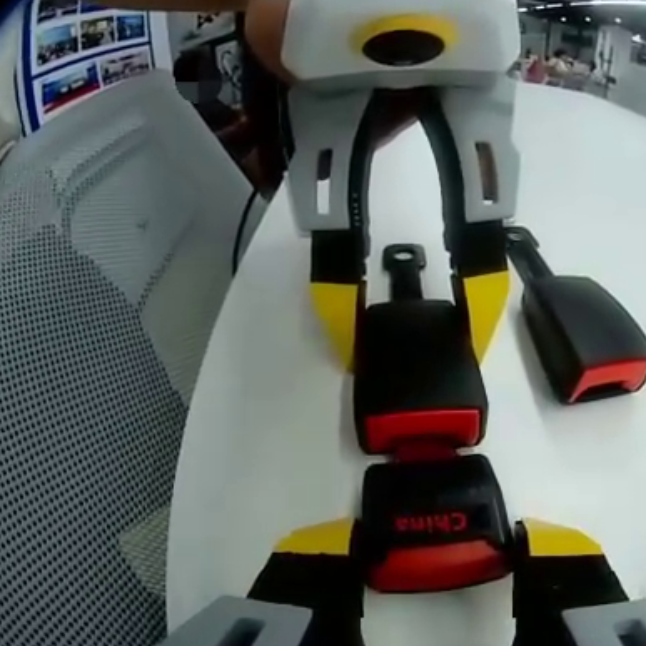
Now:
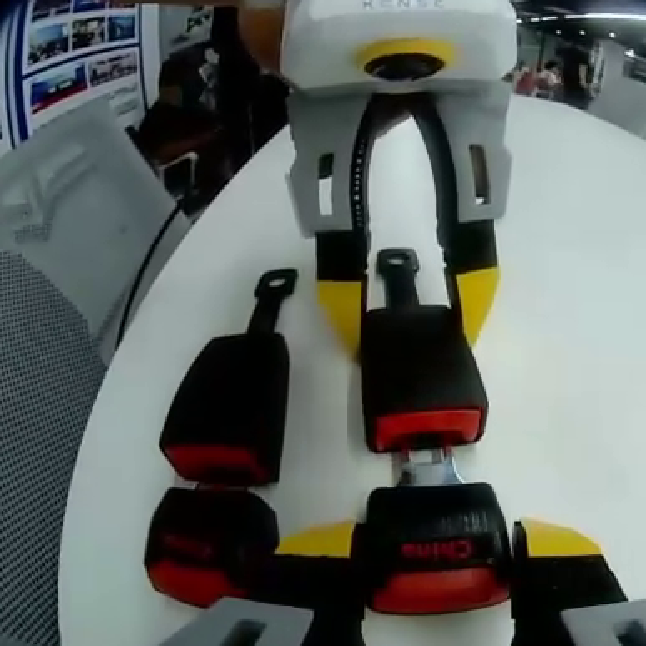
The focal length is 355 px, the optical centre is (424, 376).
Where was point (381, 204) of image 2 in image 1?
hidden
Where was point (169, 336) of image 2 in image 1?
[286, 309]
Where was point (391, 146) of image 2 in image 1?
hidden
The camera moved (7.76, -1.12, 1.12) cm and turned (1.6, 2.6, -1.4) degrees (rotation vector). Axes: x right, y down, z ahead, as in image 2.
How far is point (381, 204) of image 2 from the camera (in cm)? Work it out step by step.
Match in image 1: hidden, so can't triangulate
Estimated depth ≈ 30.4 cm
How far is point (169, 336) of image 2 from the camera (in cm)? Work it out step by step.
Match in image 1: (286, 309)
Lens distortion: too large to triangulate
Estimated depth ≈ 19.3 cm
